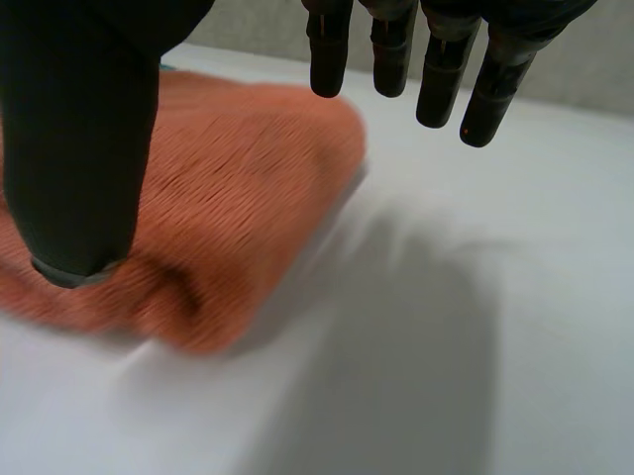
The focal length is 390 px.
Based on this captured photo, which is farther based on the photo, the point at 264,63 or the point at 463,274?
the point at 264,63

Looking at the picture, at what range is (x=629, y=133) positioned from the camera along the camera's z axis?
47.7cm

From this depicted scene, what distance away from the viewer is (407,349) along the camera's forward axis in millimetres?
165

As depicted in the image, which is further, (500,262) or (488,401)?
(500,262)

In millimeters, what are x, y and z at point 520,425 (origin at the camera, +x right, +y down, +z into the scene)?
(74, 69, 139)

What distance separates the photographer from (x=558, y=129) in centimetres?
45.8

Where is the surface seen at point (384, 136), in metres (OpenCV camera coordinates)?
(0.067, -0.092, 0.365)

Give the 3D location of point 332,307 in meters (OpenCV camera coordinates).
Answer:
(0.009, 0.034, 0.182)

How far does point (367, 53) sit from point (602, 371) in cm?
65.6

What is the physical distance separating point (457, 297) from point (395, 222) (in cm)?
6.5

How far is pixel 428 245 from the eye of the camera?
218mm

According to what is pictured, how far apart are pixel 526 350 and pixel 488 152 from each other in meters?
0.23

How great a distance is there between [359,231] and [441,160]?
0.14 meters

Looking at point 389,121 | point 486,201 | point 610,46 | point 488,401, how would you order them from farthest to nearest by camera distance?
point 610,46 > point 389,121 > point 486,201 > point 488,401

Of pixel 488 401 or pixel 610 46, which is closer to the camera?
pixel 488 401

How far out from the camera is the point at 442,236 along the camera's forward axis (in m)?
0.23

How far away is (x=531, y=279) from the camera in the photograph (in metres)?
0.20

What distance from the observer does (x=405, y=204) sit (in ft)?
0.83

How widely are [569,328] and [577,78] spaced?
21.81 inches

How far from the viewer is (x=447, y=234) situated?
0.23 meters

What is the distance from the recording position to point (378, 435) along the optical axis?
0.445 feet

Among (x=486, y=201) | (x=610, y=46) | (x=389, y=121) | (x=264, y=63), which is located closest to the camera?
(x=486, y=201)

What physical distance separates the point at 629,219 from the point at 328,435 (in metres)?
0.26
